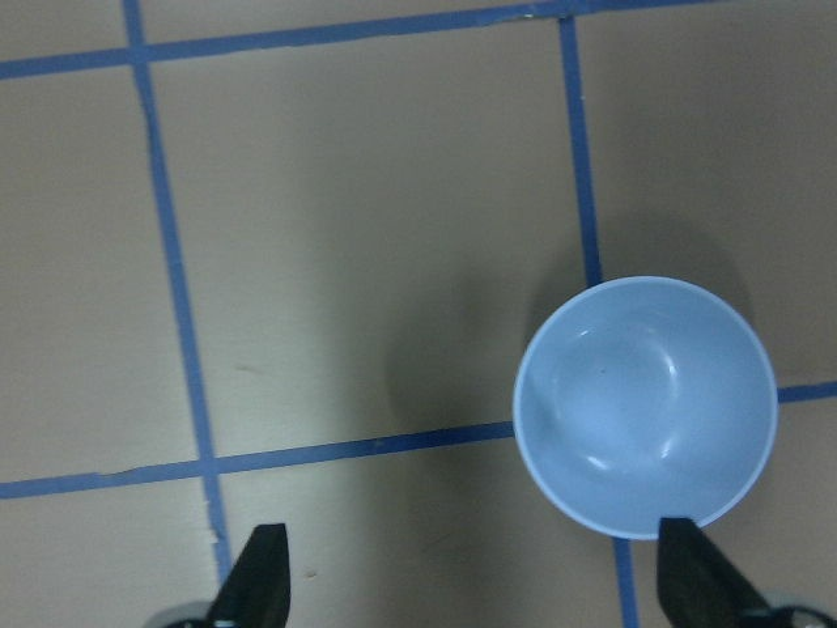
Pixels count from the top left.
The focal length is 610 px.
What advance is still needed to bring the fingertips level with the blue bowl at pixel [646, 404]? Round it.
Close to 0.20 m.

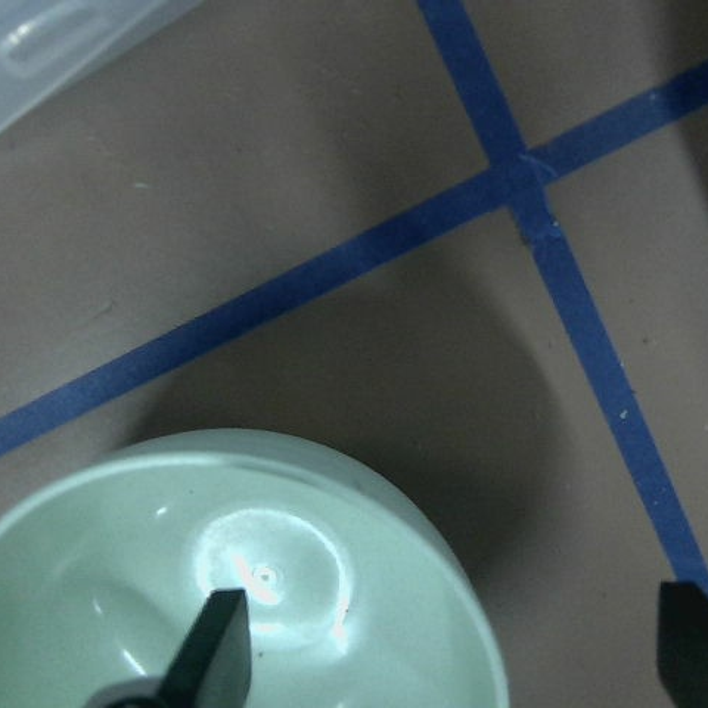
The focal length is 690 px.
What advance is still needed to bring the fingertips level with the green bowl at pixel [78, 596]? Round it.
Close to 0.03 m.

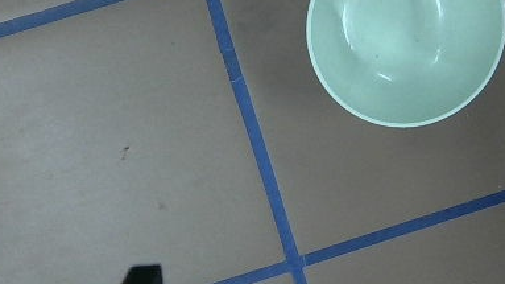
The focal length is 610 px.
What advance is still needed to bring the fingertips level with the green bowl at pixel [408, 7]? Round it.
Close to 0.30 m.

